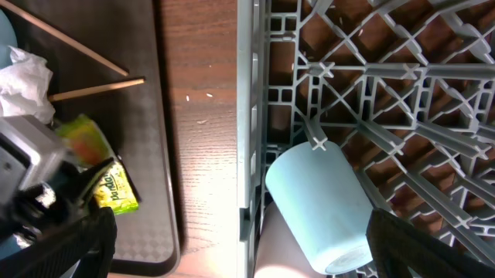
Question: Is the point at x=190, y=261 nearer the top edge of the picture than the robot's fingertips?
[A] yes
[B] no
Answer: B

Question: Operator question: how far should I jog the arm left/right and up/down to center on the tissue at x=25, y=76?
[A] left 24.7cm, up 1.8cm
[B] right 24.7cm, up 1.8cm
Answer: A

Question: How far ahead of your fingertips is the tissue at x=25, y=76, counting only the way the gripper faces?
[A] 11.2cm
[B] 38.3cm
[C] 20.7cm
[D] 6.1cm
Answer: C

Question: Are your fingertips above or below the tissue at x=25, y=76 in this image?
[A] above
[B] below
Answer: B

